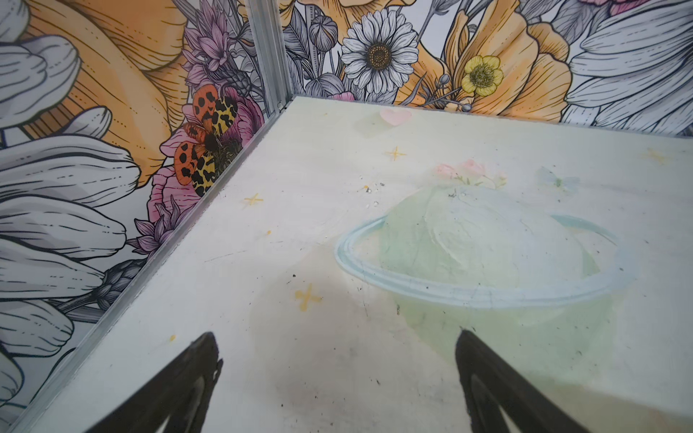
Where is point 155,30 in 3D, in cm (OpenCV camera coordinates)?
(-19.5, -17.8, 25.9)

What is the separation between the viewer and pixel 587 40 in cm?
32.4

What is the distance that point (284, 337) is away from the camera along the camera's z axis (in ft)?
0.638

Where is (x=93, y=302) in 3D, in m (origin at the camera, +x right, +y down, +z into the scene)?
(-0.249, 0.089, 0.247)

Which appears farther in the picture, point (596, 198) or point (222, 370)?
point (596, 198)

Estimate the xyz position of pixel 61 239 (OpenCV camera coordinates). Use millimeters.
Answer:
(-244, 26, 214)

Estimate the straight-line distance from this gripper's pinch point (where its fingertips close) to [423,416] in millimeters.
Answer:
117

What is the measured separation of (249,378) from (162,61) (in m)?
0.315

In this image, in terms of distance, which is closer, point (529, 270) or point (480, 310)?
point (480, 310)

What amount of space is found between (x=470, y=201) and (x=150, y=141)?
0.367 metres

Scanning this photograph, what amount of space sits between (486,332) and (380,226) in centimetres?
12.3

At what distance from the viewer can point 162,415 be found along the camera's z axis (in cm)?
6.6

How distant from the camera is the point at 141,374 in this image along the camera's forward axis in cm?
18.3

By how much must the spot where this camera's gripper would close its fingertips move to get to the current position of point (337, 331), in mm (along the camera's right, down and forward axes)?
(0, 41, 102)

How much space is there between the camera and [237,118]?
409mm

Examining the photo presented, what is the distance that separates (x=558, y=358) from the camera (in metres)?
0.178

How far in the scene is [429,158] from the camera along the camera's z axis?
327 mm

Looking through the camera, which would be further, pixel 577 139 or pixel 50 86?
pixel 577 139

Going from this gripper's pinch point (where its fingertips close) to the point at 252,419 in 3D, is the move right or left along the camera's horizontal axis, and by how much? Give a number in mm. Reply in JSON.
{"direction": "left", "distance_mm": 57}

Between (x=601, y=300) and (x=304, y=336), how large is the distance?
0.247m

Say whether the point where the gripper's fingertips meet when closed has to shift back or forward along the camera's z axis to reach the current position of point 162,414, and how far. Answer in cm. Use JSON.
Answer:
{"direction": "back", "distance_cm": 2.8}

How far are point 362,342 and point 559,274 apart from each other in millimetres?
187

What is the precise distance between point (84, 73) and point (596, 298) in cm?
47.0

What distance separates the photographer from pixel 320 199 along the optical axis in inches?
11.35

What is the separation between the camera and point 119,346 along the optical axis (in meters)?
0.195

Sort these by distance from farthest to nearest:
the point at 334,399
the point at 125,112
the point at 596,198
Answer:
the point at 596,198 → the point at 125,112 → the point at 334,399

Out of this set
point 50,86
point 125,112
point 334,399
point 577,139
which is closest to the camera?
point 334,399
